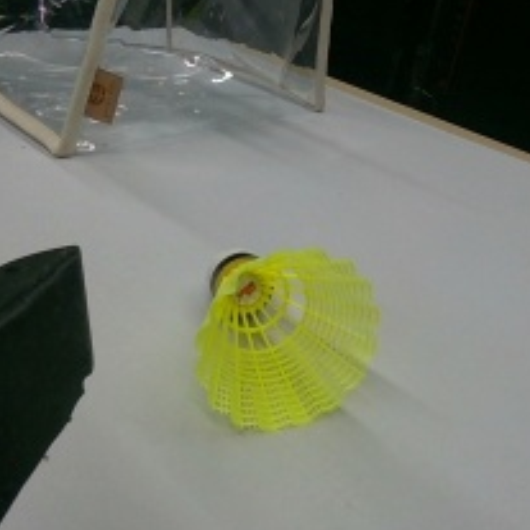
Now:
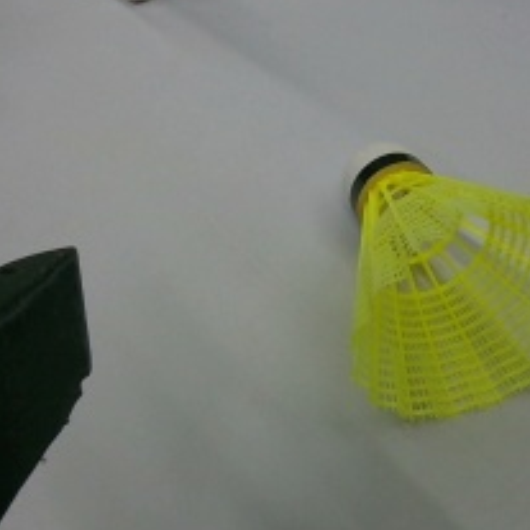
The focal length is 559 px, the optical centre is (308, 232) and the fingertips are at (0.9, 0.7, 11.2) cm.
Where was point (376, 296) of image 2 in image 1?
[222, 346]
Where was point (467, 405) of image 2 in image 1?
[284, 424]
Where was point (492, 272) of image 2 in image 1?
[309, 335]
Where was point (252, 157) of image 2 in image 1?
[137, 262]
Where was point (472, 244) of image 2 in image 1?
[296, 317]
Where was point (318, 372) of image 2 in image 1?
[174, 400]
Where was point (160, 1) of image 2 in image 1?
[78, 158]
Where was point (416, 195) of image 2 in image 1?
[258, 280]
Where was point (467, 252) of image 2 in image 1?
[292, 322]
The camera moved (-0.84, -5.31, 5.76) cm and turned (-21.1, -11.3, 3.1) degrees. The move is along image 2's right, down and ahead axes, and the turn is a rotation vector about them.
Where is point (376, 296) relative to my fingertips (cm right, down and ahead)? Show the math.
Match in image 1: (222, 346)
Lens distortion: small
Without the rotation = (222, 346) rotated by (21.1, 11.3, -3.1) degrees = (335, 138)
Shift in y = 138 - 296 = -158 px
Pixels from centre = 138 - 232 = -94 px
Depth = (focal length * move down - pixels from centre * move ahead) / shift = (559 * (-5.31) - (-94) * 5.76) / (-158) = (-2968.29 - (-541.44)) / (-158) = -2426.85 / (-158) = 15.4 cm
Right of the camera = (x - centre x) * depth / focal length = (376 - 308) * 15.4 / 559 = 1.9 cm
Down from the camera = (y - centre y) * depth / focal length = (296 - 232) * 15.4 / 559 = 1.8 cm
Offset = (right, down, depth) - fingertips = (1.9, 1.8, 15.4) - (0.9, 0.7, 11.2) = (1.0, 1.1, 4.2) cm
Would the fingertips close on that exact spot? no
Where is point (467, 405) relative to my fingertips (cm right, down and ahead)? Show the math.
Match in image 1: (284, 424)
Lens distortion: small
Without the rotation = (284, 424) rotated by (21.1, 11.3, -3.1) degrees = (399, 210)
Shift in y = 210 - 405 = -195 px
Pixels from centre = 210 - 232 = -22 px
Depth = (focal length * move down - pixels from centre * move ahead) / shift = (559 * (-5.31) - (-22) * 5.76) / (-195) = (-2968.29 - (-126.72)) / (-195) = -2841.57 / (-195) = 14.6 cm
Right of the camera = (x - centre x) * depth / focal length = (467 - 308) * 14.6 / 559 = 4.2 cm
Down from the camera = (y - centre y) * depth / focal length = (405 - 232) * 14.6 / 559 = 4.5 cm
Offset = (right, down, depth) - fingertips = (4.2, 4.5, 14.6) - (0.9, 0.7, 11.2) = (3.3, 3.8, 3.4) cm
Would the fingertips close on that exact spot? no
